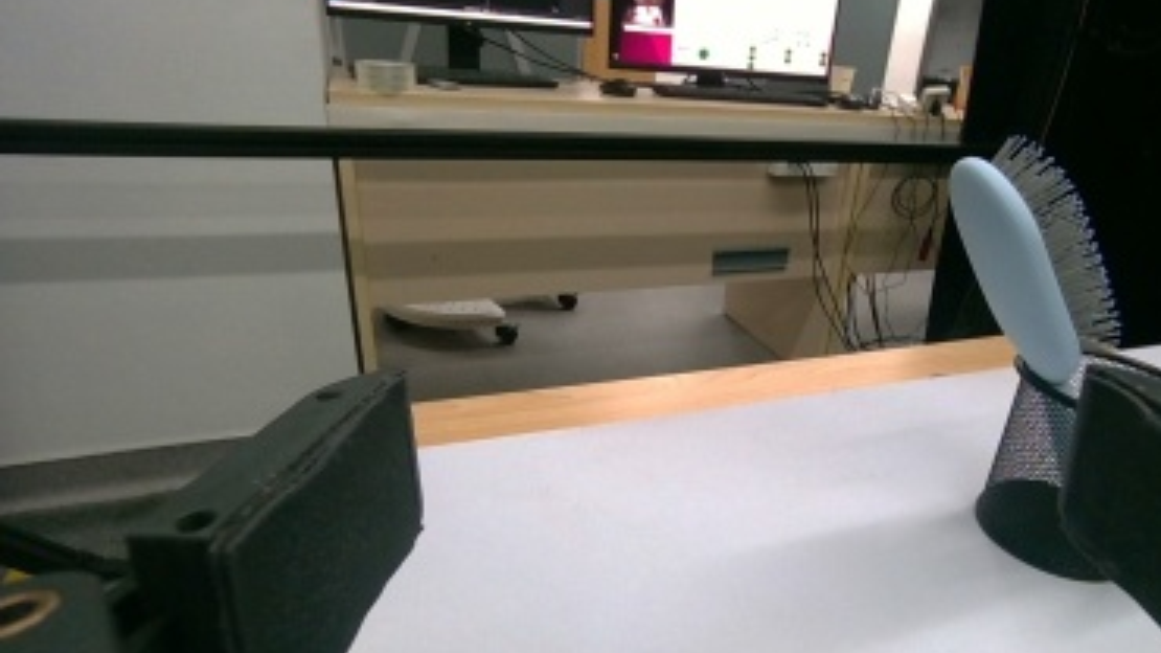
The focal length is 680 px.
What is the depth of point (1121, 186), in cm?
142.4
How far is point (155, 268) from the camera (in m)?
1.178
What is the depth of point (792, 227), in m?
1.678
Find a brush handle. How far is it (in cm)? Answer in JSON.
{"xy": [996, 218], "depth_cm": 28.7}
